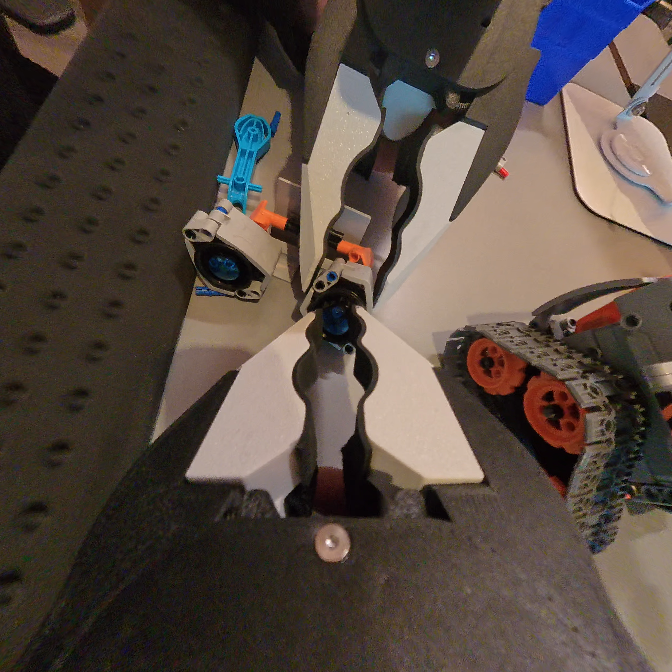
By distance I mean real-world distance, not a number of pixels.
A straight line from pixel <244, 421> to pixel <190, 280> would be 4.9 in long.
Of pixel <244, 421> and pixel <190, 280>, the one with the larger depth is pixel <190, 280>.
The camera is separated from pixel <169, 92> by 7.6 in.
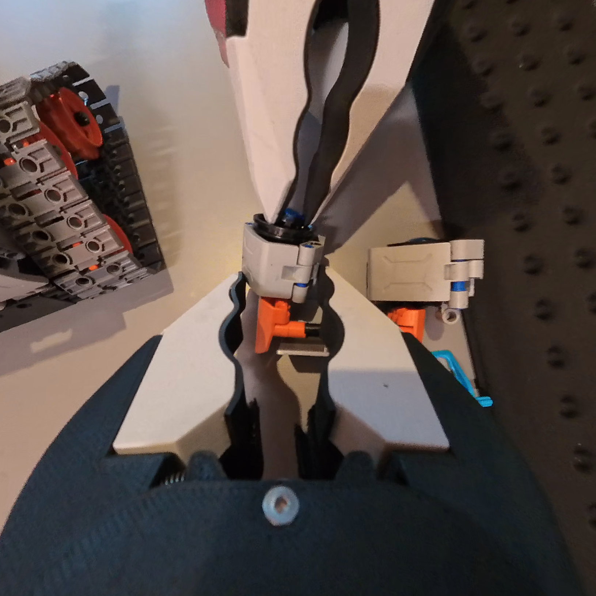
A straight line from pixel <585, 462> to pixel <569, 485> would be 0.5 in long.
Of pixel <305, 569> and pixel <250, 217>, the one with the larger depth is pixel <250, 217>.
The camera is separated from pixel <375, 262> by 5.5 in.
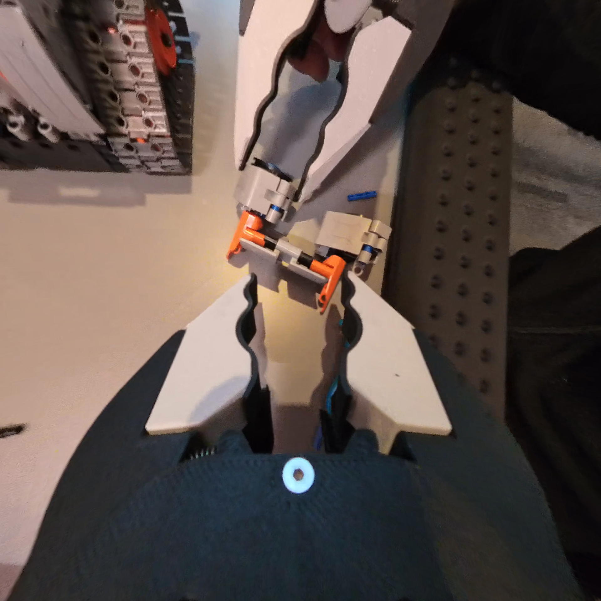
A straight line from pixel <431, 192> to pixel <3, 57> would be 9.8 in long.
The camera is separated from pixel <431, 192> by 7.8 in.
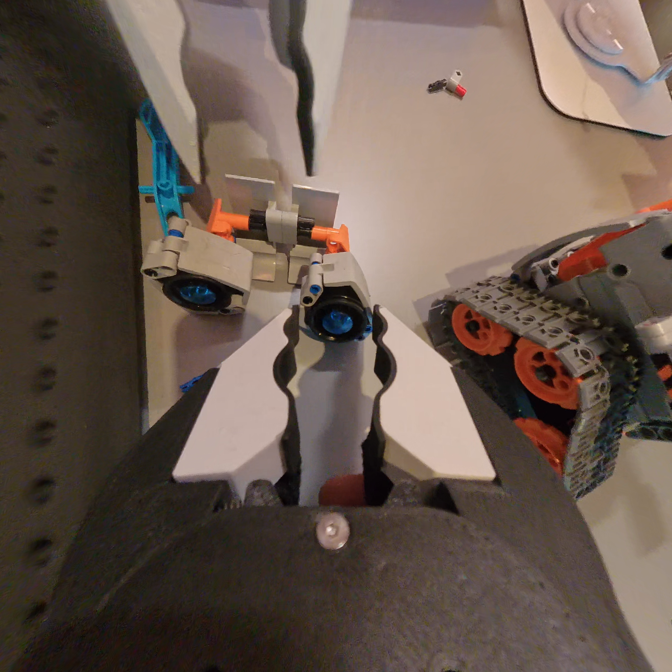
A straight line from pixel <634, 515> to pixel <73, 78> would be 17.2 in long.
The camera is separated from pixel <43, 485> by 4.5 in.
